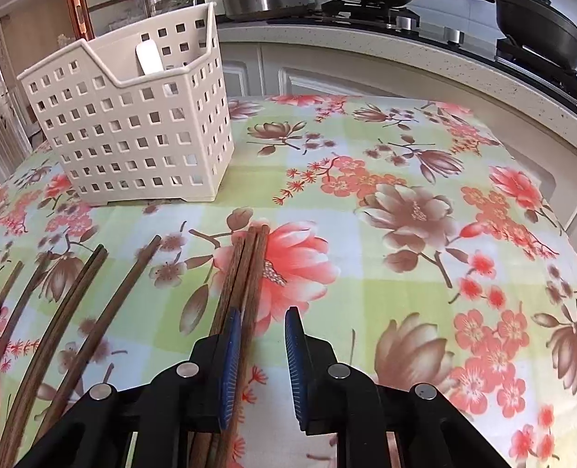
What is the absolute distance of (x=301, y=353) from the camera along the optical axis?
3.48 inches

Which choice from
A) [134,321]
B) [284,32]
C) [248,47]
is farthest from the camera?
[248,47]

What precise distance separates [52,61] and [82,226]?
0.489 feet

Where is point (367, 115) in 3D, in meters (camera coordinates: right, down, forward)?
(0.101, -0.149, 0.329)

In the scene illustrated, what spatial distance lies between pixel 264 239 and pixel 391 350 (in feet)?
0.34

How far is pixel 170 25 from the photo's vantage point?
0.17 m

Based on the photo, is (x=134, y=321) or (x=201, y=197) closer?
(x=134, y=321)

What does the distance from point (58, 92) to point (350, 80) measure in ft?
1.64

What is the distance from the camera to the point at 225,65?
0.72 metres

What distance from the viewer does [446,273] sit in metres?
0.16

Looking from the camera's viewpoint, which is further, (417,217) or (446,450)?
(417,217)

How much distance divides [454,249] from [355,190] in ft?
0.30

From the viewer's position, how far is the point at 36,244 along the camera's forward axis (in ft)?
0.64

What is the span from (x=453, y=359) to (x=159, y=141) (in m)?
0.23

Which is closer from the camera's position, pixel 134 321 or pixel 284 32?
pixel 134 321

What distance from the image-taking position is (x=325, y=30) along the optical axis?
0.42 m

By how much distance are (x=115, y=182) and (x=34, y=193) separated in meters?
0.20

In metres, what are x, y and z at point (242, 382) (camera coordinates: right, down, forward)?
(-0.021, 0.072, 0.124)

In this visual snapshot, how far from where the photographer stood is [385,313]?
0.484 feet

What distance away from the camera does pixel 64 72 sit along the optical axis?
0.408ft

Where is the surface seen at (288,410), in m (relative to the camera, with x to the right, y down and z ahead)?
(0.002, 0.082, 0.113)

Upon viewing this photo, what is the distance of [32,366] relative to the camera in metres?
0.11

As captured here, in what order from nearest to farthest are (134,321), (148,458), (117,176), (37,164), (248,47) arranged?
(148,458) → (134,321) → (117,176) → (37,164) → (248,47)
